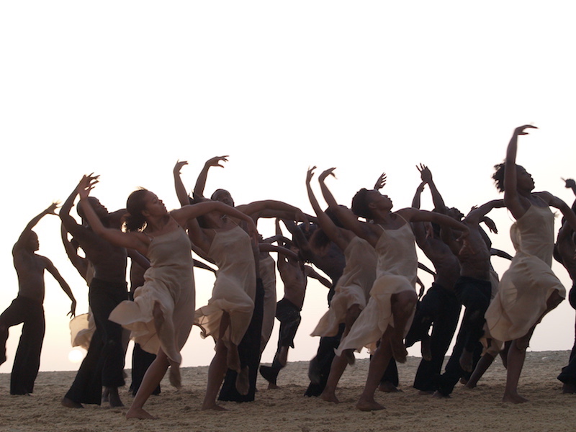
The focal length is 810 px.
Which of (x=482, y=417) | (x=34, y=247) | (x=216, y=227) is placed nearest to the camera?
(x=482, y=417)

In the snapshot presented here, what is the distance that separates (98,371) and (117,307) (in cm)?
174

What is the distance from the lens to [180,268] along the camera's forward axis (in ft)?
23.6

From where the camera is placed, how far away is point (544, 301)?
789 cm

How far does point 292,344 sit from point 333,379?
3.10 metres

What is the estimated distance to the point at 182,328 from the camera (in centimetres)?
722

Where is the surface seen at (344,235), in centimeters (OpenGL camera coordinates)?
(63, -22, -902)

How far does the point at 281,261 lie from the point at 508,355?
4256mm

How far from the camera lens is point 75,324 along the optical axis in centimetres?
984

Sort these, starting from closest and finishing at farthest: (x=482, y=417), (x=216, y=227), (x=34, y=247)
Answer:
(x=482, y=417)
(x=216, y=227)
(x=34, y=247)

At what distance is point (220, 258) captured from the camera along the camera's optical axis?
813 cm

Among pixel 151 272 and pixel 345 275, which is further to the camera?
pixel 345 275

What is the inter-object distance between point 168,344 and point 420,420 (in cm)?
225

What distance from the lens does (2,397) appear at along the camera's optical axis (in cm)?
1026

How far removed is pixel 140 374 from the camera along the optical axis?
9852 millimetres

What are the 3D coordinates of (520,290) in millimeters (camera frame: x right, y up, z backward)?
(2296, -735, -7988)

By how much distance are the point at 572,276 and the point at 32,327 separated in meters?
6.84

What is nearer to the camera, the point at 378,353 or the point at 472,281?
the point at 378,353

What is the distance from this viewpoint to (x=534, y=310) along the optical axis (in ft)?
25.9

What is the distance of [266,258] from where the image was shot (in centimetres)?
1030

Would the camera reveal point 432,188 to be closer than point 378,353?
No

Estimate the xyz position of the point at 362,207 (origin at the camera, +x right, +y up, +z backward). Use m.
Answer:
(0.75, 0.09, -8.18)

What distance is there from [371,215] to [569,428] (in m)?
2.87
